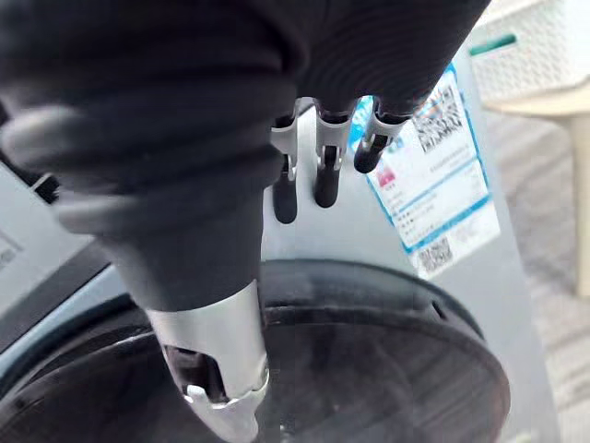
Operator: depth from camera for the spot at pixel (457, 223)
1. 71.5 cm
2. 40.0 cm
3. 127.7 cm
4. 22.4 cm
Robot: 4.
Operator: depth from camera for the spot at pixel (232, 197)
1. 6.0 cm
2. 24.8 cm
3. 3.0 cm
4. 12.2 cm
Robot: 1.
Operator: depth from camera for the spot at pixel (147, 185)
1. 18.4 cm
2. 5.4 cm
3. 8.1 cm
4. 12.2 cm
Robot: 2.
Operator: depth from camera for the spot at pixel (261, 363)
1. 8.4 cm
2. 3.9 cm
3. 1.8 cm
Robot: 1.
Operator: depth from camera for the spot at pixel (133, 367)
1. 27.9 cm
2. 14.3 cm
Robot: 2.
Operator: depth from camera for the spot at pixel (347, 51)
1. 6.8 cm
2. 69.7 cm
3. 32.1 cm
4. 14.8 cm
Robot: 1.
